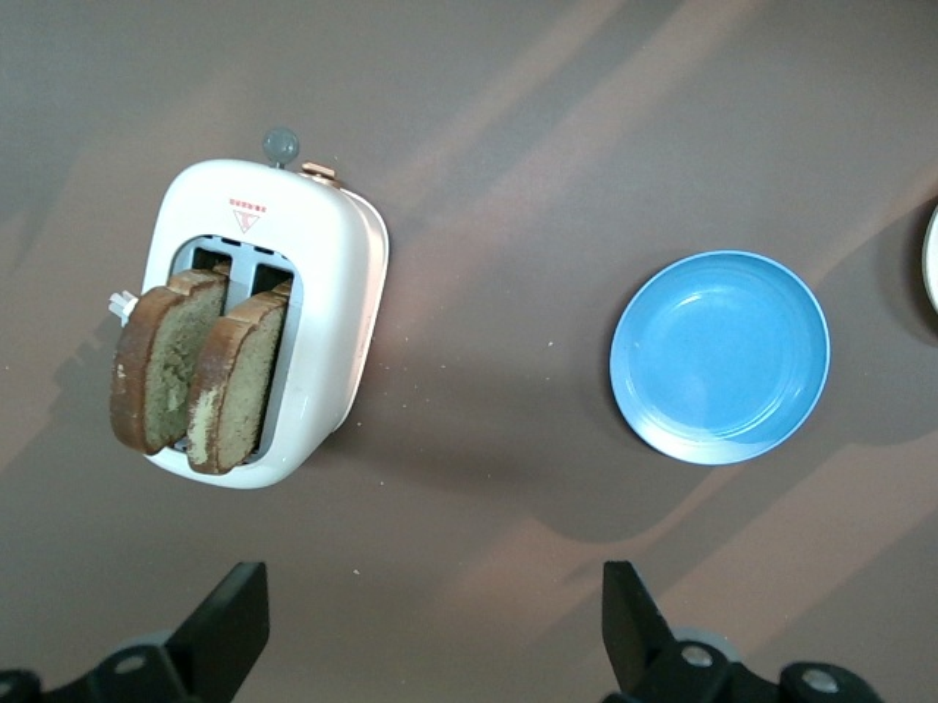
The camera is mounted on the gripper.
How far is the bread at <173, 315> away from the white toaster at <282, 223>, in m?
~0.088 m.
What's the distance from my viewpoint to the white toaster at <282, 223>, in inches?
~14.2 in.
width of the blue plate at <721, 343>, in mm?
~200 mm.
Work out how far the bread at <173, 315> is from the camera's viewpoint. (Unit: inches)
~12.7 in.
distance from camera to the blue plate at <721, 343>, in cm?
~53.4 cm.
